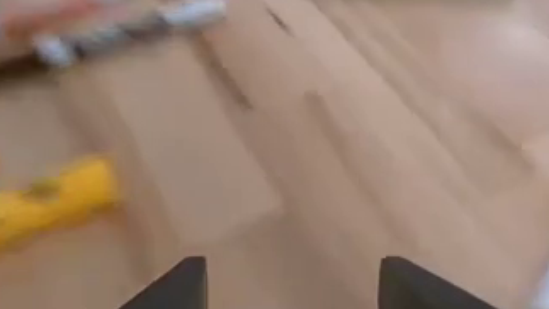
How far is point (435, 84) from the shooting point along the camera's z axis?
252 mm

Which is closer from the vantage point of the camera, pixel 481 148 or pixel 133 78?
pixel 481 148

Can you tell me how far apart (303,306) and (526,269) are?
80 mm

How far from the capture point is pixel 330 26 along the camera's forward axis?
0.908 ft

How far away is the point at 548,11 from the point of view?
0.936ft

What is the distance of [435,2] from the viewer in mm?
289

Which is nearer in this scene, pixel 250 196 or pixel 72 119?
pixel 250 196

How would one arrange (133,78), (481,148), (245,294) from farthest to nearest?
(133,78) → (481,148) → (245,294)

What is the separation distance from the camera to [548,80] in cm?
25.4

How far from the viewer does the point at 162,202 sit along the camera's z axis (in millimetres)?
210

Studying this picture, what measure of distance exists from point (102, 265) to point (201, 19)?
0.140m

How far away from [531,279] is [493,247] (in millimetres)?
16

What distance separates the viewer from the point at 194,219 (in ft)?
0.676

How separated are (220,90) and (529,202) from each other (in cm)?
13.5

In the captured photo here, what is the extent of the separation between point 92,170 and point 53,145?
4.0 centimetres

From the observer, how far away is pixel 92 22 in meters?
0.277

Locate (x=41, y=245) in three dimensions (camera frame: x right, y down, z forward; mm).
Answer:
(-86, 34, 198)

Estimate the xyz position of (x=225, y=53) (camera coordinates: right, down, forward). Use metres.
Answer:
(-0.024, -0.048, 0.264)

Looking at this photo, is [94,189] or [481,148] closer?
[94,189]

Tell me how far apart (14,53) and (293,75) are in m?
0.134

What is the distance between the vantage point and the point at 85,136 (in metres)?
0.231

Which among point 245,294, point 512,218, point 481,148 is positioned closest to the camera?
point 245,294

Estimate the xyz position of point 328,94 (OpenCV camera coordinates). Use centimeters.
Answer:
(2.4, -2.6, 24.8)
